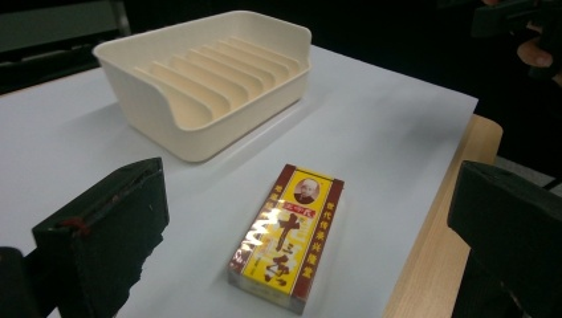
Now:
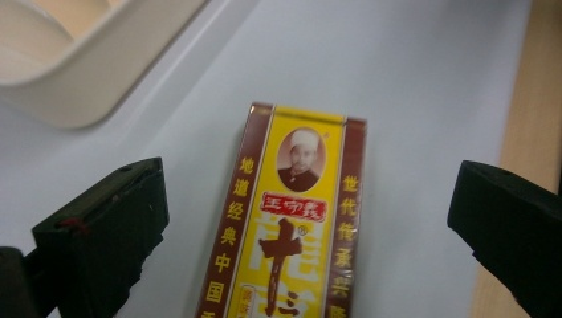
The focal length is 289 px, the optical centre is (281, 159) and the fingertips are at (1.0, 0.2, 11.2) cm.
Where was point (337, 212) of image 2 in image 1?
[320, 216]
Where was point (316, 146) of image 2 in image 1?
[315, 187]
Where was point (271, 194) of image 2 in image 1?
[288, 202]
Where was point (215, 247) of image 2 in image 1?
[256, 217]
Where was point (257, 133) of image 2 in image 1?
[286, 176]
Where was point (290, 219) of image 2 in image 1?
[296, 214]
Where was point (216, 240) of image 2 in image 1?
[257, 215]
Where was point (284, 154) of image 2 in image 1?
[298, 187]
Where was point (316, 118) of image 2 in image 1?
[317, 175]
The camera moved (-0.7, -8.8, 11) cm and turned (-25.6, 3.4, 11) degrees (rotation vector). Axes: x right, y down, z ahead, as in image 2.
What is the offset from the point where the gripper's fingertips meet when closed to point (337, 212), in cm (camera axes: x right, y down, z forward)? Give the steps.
Same point in image 1: (320, 216)
Lens distortion: small
Without the rotation = (320, 216) rotated by (25.6, -3.4, -11) degrees = (301, 78)
Shift in y = 78 - 212 = -134 px
Pixels from centre = 78 - 159 = -81 px
Depth = (focal length · move down - pixels from centre · move ahead) / shift = (289 · (-8.8) - (-81) · 11) / (-134) = (-2543.2 - (-891)) / (-134) = -1652.2 / (-134) = 12.3 cm
Right of the camera = (x - centre x) · depth / focal length = (337 - 281) · 12.3 / 289 = 2.4 cm
Down from the camera = (y - centre y) · depth / focal length = (212 - 159) · 12.3 / 289 = 2.3 cm
Offset = (right, down, depth) - fingertips = (2.4, 2.3, 12.3) - (1.0, 0.2, 11.2) = (1.4, 2.1, 1.1) cm
Would closing now pinch that exact spot? no
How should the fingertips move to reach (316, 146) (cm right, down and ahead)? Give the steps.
Same point in image 1: (315, 187)
Lens distortion: small
Without the rotation = (315, 187) rotated by (25.6, -3.4, -11) degrees = (291, 48)
Shift in y = 48 - 146 = -98 px
Pixels from centre = 48 - 159 = -111 px
Depth = (focal length · move down - pixels from centre · move ahead) / shift = (289 · (-8.8) - (-111) · 11) / (-98) = (-2543.2 - (-1221)) / (-98) = -1322.2 / (-98) = 13.5 cm
Right of the camera = (x - centre x) · depth / focal length = (316 - 281) · 13.5 / 289 = 1.6 cm
Down from the camera = (y - centre y) · depth / focal length = (146 - 159) · 13.5 / 289 = -0.6 cm
Offset = (right, down, depth) - fingertips = (1.6, -0.6, 13.5) - (1.0, 0.2, 11.2) = (0.6, -0.8, 2.3) cm
Would closing now pinch that exact spot? no
